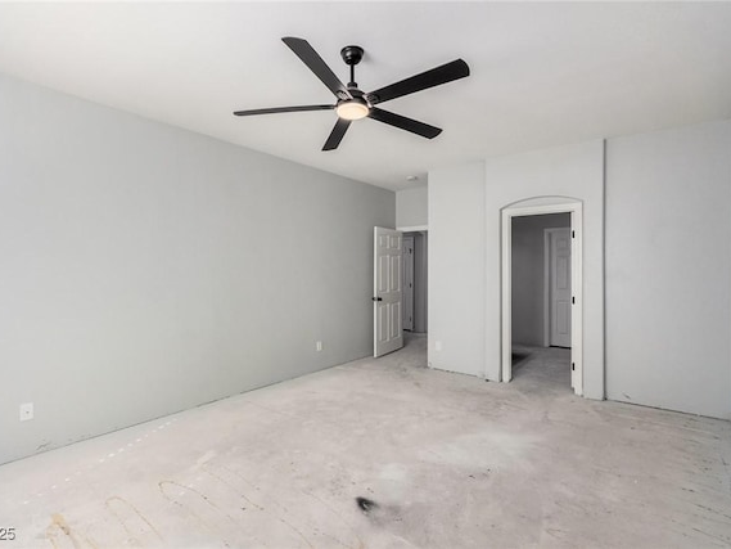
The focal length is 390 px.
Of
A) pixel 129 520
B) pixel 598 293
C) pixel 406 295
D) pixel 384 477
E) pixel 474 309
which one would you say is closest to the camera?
pixel 129 520

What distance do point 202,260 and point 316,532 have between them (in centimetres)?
263

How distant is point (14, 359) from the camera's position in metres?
2.56

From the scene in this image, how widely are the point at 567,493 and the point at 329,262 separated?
357 cm

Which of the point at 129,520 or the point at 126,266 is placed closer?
the point at 129,520

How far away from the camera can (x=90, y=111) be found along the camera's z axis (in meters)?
2.91

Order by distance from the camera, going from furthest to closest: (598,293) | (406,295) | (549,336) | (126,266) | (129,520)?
(406,295) > (549,336) > (598,293) > (126,266) > (129,520)

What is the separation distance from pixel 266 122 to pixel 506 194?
272cm

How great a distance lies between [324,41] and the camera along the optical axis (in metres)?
2.16

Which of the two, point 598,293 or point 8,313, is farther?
point 598,293

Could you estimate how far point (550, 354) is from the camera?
236 inches

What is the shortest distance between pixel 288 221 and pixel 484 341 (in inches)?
108

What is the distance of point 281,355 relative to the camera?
14.7ft

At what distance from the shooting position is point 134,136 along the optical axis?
317 cm

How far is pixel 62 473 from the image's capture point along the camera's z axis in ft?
7.89

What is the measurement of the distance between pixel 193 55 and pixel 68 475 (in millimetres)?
2709

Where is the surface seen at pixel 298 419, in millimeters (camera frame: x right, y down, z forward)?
(-584, 1257, 3348)

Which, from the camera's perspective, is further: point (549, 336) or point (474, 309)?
point (549, 336)

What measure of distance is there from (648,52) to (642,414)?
2.95 m

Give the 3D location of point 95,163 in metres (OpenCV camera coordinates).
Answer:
(-2.10, -0.86, 2.95)

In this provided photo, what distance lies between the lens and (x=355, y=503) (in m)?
2.15

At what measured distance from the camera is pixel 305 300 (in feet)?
15.7

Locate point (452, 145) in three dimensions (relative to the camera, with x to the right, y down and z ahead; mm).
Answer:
(894, -1327, 4044)
